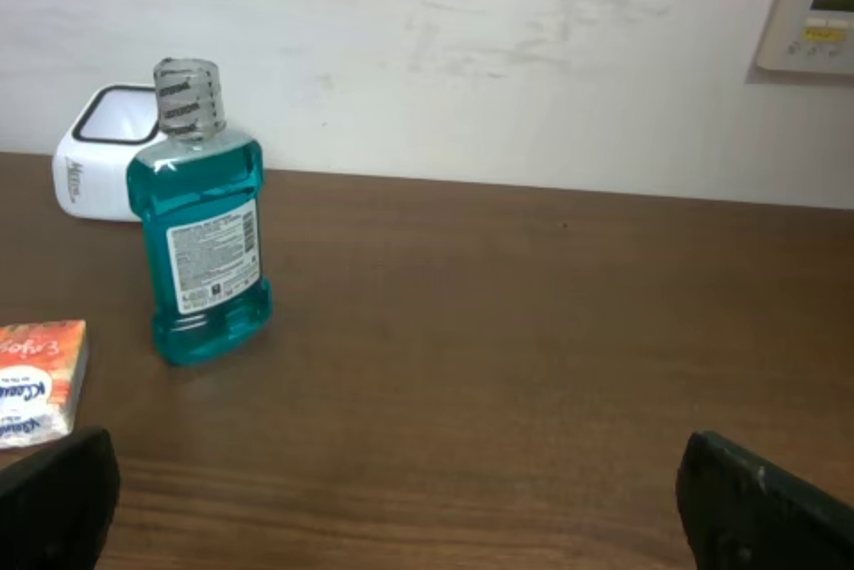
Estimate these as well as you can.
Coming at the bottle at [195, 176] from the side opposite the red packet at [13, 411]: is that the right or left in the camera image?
Right
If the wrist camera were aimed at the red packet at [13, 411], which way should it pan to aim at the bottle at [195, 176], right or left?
Right
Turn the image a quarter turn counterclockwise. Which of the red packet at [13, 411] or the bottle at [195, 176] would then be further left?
The bottle
